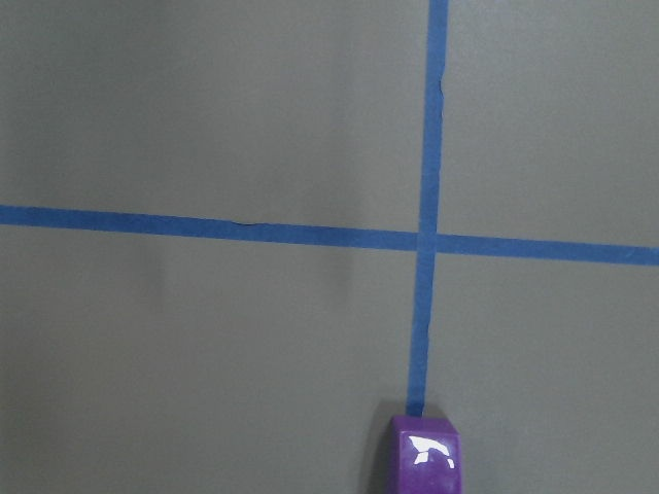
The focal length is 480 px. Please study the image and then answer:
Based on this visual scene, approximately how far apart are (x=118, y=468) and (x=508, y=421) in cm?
21.3

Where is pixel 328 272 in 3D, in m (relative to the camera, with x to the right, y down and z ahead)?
(-0.001, 0.012, 0.256)

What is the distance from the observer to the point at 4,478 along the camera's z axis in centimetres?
25.5

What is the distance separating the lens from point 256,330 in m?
0.26

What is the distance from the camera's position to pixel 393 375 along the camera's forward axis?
258mm

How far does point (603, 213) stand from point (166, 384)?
10.08 inches

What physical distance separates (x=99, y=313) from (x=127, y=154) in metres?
0.09

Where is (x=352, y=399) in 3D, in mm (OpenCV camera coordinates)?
(12, 81, 258)

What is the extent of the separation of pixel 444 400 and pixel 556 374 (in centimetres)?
6.4

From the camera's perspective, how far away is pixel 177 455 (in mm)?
258

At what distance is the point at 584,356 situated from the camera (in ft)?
0.87

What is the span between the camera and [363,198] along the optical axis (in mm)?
257

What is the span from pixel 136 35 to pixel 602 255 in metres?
0.28

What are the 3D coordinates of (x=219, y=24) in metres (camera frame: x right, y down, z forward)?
(-0.058, -0.120, 0.254)

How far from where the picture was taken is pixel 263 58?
10.01 inches

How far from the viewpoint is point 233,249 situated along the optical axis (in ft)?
0.84

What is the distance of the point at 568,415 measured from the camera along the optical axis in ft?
0.87

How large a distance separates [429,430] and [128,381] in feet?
0.54
